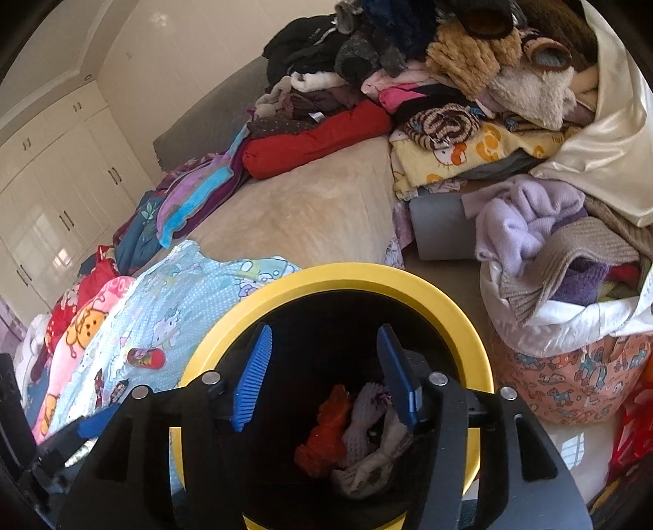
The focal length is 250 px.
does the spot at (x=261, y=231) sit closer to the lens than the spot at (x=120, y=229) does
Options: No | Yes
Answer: Yes
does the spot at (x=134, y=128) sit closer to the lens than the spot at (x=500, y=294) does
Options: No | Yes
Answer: No
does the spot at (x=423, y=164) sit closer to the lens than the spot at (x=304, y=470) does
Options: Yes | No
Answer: No
